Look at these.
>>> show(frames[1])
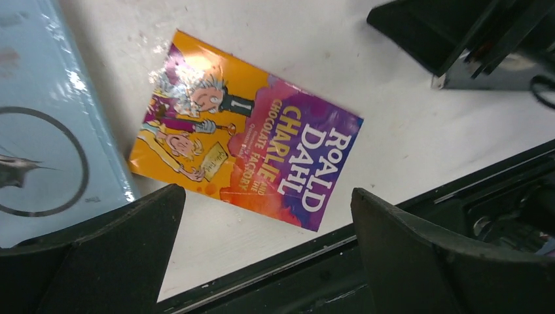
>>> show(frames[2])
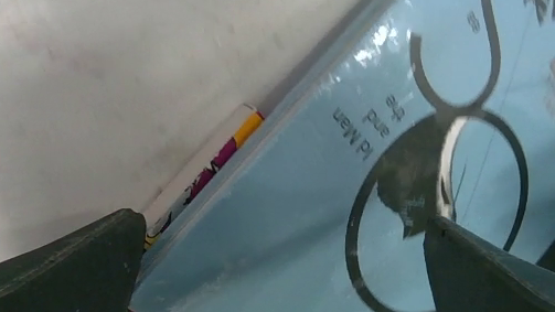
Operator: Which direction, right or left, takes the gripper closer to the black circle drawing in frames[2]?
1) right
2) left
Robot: 1
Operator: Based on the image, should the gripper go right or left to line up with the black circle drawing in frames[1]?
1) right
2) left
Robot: 2
